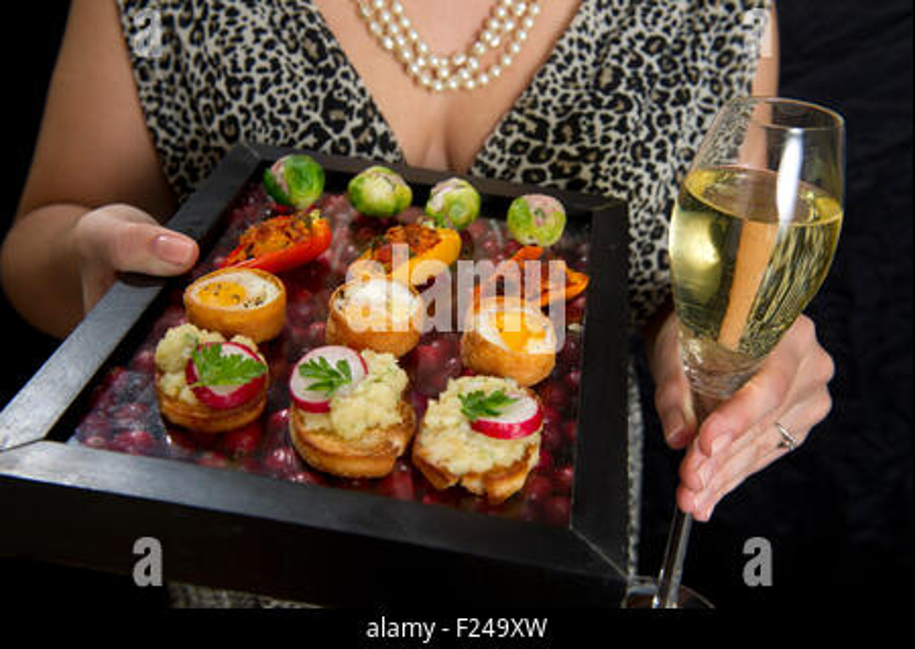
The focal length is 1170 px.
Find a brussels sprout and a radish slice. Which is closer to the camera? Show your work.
Brussels sprout: at (295, 182), depth ≈ 59.4 cm
Radish slice: at (226, 391), depth ≈ 46.0 cm
Depths: 46.0 < 59.4
Closer: radish slice
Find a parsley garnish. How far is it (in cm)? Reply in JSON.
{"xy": [224, 367], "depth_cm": 46.5}
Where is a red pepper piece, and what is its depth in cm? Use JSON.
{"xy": [289, 247], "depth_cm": 55.4}
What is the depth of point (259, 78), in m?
0.66
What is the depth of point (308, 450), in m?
0.46
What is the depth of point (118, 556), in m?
0.43
